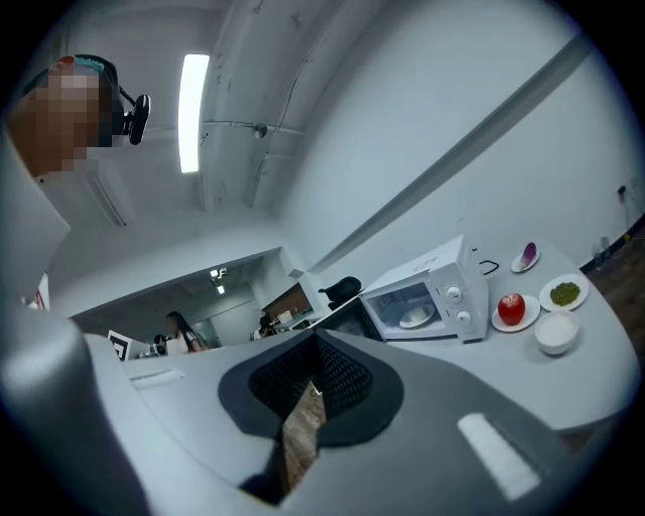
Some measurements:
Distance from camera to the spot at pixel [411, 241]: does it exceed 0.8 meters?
yes
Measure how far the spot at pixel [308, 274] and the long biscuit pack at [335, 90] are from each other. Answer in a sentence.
I don't see the long biscuit pack anywhere in the frame.
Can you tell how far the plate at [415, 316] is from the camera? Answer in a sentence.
From the lens, the plate at [415, 316] is about 0.51 meters away.
